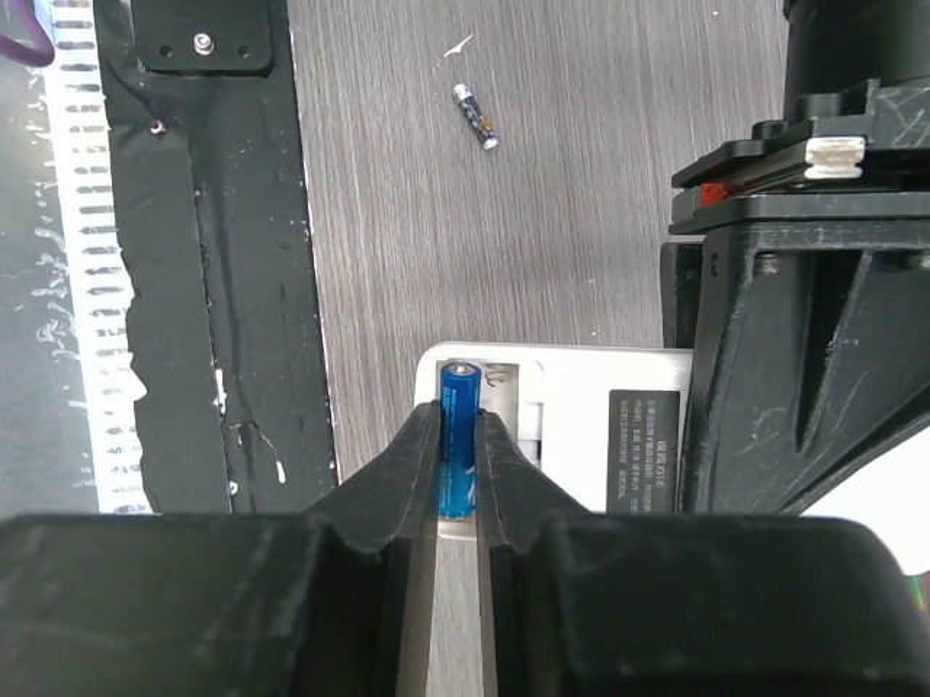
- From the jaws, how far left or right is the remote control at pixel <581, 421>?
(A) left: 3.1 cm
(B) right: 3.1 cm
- B
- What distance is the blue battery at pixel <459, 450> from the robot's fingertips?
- 1.3 cm
